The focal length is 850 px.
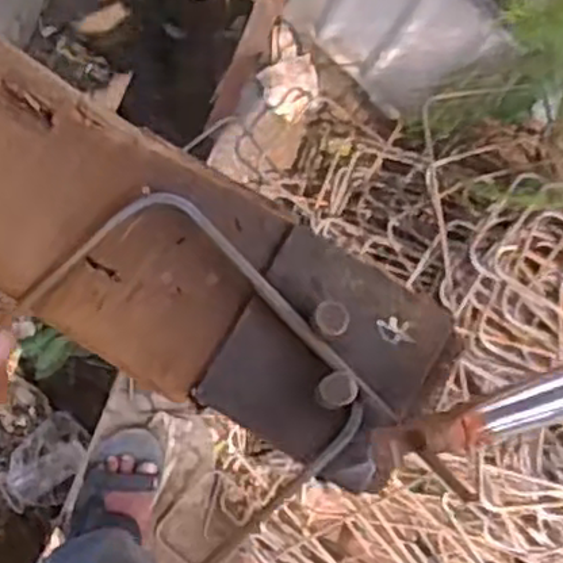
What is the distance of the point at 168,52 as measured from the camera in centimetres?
183.6

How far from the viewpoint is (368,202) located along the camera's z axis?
4.024 ft

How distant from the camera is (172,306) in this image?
413mm

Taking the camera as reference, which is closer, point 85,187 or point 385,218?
point 85,187

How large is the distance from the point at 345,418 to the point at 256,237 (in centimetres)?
9.7

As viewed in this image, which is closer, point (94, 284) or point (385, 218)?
point (94, 284)

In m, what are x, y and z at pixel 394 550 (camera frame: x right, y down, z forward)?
(0.149, 0.367, 1.193)

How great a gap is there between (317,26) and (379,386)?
971 millimetres

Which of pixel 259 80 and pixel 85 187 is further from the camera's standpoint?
pixel 259 80

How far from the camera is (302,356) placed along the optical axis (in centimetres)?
40.7

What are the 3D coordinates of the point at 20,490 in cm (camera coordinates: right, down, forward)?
(-55.2, 44.5, 173.4)

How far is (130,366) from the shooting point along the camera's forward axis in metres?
0.41

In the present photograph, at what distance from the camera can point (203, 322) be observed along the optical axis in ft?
1.36

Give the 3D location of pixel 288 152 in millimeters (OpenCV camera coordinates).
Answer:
(8, -199, 1320)

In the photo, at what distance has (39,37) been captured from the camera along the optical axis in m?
1.83

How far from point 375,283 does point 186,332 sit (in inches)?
3.71

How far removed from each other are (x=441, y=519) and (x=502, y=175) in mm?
472

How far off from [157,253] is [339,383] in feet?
0.36

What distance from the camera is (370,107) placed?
1.33m

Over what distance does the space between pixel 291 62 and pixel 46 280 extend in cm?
97.7

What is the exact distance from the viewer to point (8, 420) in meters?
1.76
